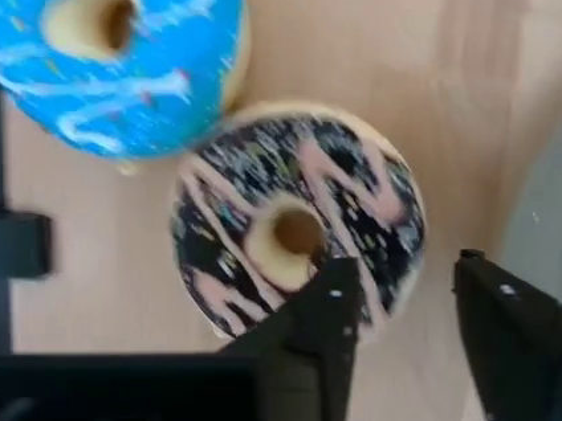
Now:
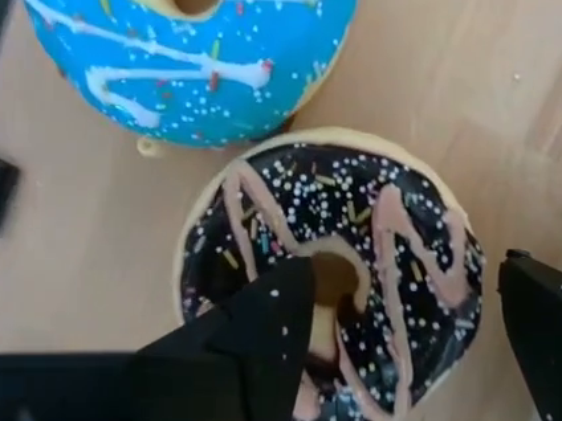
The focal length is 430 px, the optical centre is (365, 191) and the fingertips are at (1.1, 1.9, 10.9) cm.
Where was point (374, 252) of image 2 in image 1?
[311, 193]
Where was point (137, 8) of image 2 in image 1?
[77, 62]
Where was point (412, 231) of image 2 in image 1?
[336, 167]
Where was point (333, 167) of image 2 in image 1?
[257, 136]
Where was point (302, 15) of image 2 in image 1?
[198, 24]
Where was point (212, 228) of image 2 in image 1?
[185, 214]
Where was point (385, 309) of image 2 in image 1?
[337, 239]
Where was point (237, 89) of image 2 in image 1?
[171, 100]
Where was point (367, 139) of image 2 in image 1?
[282, 104]
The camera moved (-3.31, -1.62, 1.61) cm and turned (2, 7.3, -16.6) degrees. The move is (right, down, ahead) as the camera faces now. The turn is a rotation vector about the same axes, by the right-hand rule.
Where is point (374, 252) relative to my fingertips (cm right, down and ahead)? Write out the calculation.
Same point in image 1: (311, 193)
Lens distortion: small
Corrected for the turn = (311, 193) rotated by (-2, -7.3, 16.6) degrees = (254, 184)
Parallax in x = 254 - 374 = -120 px
Pixels from centre = 254 - 365 = -111 px
Depth = (focal length · move right - pixels from centre · move ahead) / parallax = (430 · (-3.31) - (-111) · 1.61) / (-120) = (-1423.3 - (-178.71)) / (-120) = -1244.59 / (-120) = 10.4 cm
Right of the camera = (x - centre x) · depth / focal length = (374 - 365) · 10.4 / 430 = 0.2 cm
Down from the camera = (y - centre y) · depth / focal length = (252 - 191) · 10.4 / 430 = 1.5 cm
From the fingertips = (right, down, depth) - fingertips = (0.2, 1.5, 10.4) - (1.1, 1.9, 10.9) = (-0.9, -0.4, -0.5) cm
Would the fingertips close on that exact spot? yes
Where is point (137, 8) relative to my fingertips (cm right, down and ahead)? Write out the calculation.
Same point in image 1: (77, 62)
Lens distortion: small
Corrected for the turn = (77, 62) rotated by (-2, -7.3, 16.6) degrees = (49, -24)
Parallax in x = 49 - 137 = -88 px
Pixels from centre = 49 - 365 = -316 px
Depth = (focal length · move right - pixels from centre · move ahead) / parallax = (430 · (-3.31) - (-316) · 1.61) / (-88) = (-1423.3 - (-508.76)) / (-88) = -914.54 / (-88) = 10.4 cm
Right of the camera = (x - centre x) · depth / focal length = (137 - 365) · 10.4 / 430 = -5.5 cm
Down from the camera = (y - centre y) · depth / focal length = (8 - 191) · 10.4 / 430 = -4.4 cm
From the fingertips = (right, down, depth) - fingertips = (-5.5, -4.4, 10.4) - (1.1, 1.9, 10.9) = (-6.6, -6.3, -0.5) cm
Would the fingertips close on that exact spot? no
